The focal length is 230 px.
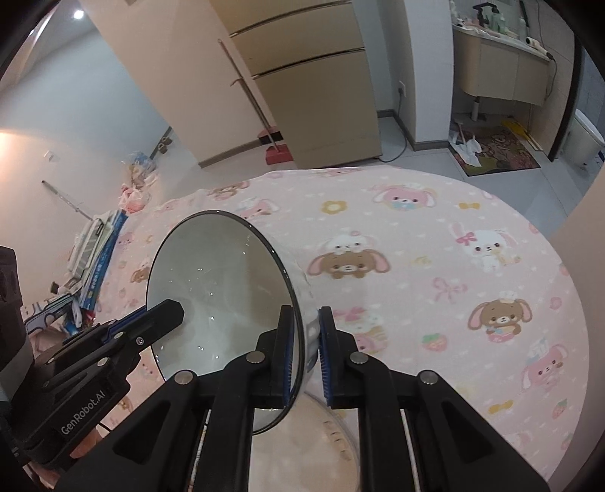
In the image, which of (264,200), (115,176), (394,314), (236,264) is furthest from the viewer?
(115,176)

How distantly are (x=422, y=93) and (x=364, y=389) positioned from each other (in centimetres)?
136.2

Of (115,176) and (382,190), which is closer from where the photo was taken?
(382,190)

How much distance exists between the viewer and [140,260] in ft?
1.375

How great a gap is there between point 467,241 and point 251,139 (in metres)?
1.736

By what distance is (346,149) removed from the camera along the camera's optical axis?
121.1 cm

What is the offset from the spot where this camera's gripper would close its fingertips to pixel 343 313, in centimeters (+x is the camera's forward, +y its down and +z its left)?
(12.3, 3.1, -4.7)

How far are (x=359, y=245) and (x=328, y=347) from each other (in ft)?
0.709

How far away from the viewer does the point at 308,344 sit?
86 millimetres

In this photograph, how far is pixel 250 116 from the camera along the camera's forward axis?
141.9 centimetres

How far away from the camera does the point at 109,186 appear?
188.0cm

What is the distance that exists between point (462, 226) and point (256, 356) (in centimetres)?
29.3

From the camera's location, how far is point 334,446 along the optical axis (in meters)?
0.170

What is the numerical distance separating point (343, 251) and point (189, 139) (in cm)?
185.8

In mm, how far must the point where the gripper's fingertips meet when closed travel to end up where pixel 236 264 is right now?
49

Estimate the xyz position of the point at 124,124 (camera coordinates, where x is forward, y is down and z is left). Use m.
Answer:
(1.969, -1.636, 2.254)

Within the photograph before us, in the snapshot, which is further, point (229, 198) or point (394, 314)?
point (229, 198)

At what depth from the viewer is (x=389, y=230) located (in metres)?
0.280

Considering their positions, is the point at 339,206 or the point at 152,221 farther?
the point at 152,221

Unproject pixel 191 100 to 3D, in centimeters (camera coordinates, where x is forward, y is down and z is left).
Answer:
(126.2, -108.3, 78.5)

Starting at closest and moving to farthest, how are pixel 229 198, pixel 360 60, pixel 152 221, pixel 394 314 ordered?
pixel 394 314
pixel 229 198
pixel 152 221
pixel 360 60

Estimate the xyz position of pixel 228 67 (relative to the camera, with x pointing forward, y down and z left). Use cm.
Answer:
(105.7, -116.0, 45.1)

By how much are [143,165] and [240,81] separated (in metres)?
2.008

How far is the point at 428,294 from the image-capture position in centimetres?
23.0

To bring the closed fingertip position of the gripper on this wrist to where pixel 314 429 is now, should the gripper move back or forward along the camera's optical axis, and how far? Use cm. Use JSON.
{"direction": "forward", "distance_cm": 5.8}

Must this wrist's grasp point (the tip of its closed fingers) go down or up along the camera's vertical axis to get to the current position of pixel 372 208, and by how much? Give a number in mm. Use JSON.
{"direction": "up", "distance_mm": 97}

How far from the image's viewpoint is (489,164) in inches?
40.32
